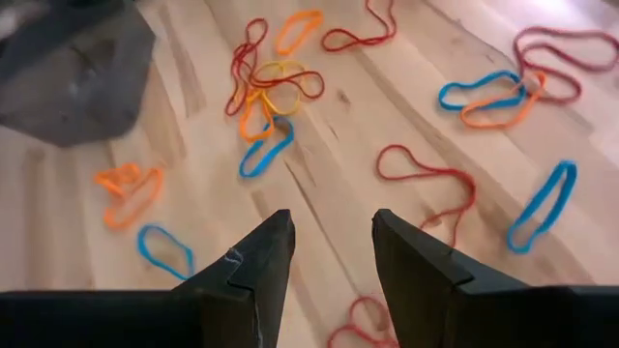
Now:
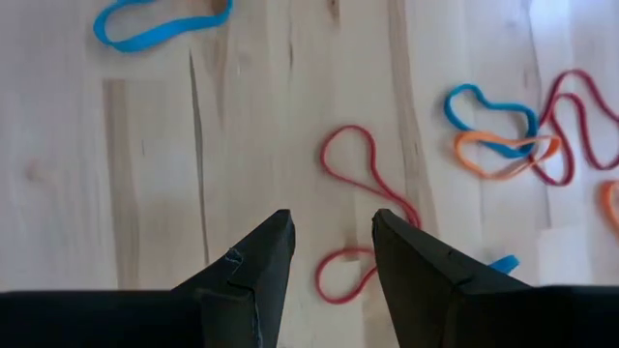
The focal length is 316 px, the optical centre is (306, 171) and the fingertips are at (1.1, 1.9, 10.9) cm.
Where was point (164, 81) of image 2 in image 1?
[278, 181]
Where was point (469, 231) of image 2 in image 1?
[520, 167]
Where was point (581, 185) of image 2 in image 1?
[595, 86]
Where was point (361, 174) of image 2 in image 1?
[410, 169]
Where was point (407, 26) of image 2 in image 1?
[389, 80]
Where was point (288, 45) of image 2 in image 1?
[329, 128]
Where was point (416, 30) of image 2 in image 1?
[396, 79]
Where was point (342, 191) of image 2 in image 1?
[404, 186]
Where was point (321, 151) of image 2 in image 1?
[377, 170]
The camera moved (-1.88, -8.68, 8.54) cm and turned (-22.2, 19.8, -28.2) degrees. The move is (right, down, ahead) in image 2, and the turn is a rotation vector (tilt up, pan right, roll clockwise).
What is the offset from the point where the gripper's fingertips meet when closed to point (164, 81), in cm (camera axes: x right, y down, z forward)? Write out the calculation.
Match in image 1: (278, 181)
Lens distortion: small
Corrected for the turn = (278, 181) rotated by (22.2, -19.8, 28.2) degrees = (188, 4)
Disparity in y = 4 − 81 = -77 px
Pixels from centre = 4 − 171 = -167 px
Depth = (focal length × move down − pixels from centre × move ahead) / disparity = (316 × (-8.68) − (-167) × 8.54) / (-77) = (-2742.88 − (-1426.18)) / (-77) = -1316.7 / (-77) = 17.1 cm
Right of the camera = (x − centre x) × depth / focal length = (164 − 306) × 17.1 / 316 = -7.7 cm
Down from the camera = (y − centre y) × depth / focal length = (81 − 171) × 17.1 / 316 = -4.9 cm
From the fingertips = (right, down, depth) − fingertips = (-7.7, -4.9, 17.1) − (1.1, 1.9, 10.9) = (-8.8, -6.8, 6.2) cm
Between the fingers? no
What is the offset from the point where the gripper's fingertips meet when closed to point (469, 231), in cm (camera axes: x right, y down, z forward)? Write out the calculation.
Match in image 1: (520, 167)
Lens distortion: small
Corrected for the turn = (520, 167) rotated by (22.2, -19.8, 28.2) degrees = (400, 120)
Disparity in y = 120 − 231 = -111 px
Pixels from centre = 120 − 171 = -51 px
Depth = (focal length × move down − pixels from centre × move ahead) / disparity = (316 × (-8.68) − (-51) × 8.54) / (-111) = (-2742.88 − (-435.54)) / (-111) = -2307.34 / (-111) = 20.8 cm
Right of the camera = (x − centre x) × depth / focal length = (469 − 306) × 20.8 / 316 = 10.7 cm
Down from the camera = (y − centre y) × depth / focal length = (231 − 171) × 20.8 / 316 = 3.9 cm
From the fingertips = (right, down, depth) − fingertips = (10.7, 3.9, 20.8) − (1.1, 1.9, 10.9) = (9.6, 2.0, 9.9) cm
Between the fingers? no
